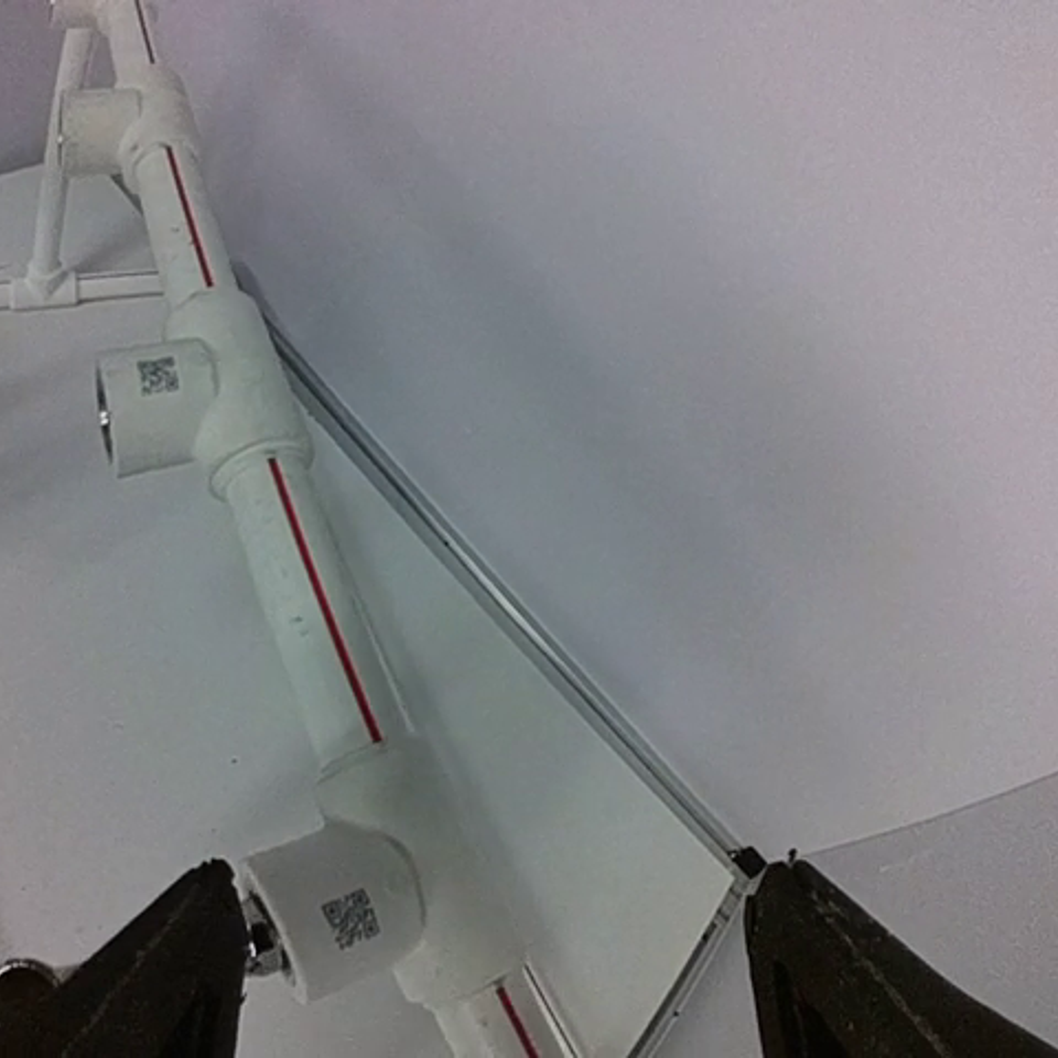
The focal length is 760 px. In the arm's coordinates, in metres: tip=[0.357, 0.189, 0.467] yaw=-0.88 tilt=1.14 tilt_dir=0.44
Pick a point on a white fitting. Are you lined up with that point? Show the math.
White fitting: pixel (338, 891)
Spot straight below the gripper: (342, 939)
Gap right in the picture ≈ -0.002 m
Gap up in the picture ≈ 0.010 m
Picture right, in the arm's axes = (cos(yaw), sin(yaw)) = (cos(-0.88), sin(-0.88)) = (0.637, -0.771)
Picture up, in the arm's axes = (-sin(yaw), cos(yaw)) = (0.771, 0.637)
Move = gap right × picture right + gap up × picture up = -0.002 × (0.637, -0.771) + 0.010 × (0.771, 0.637) = (0.006, 0.008) m
New position = tip + move = (0.357, 0.189) + (0.006, 0.008) = (0.363, 0.197) m
Length of the move = √(0.006² + 0.008²) = 0.010 m
Lined up (within 0.02 m)? 0.010 < 0.02, so yes
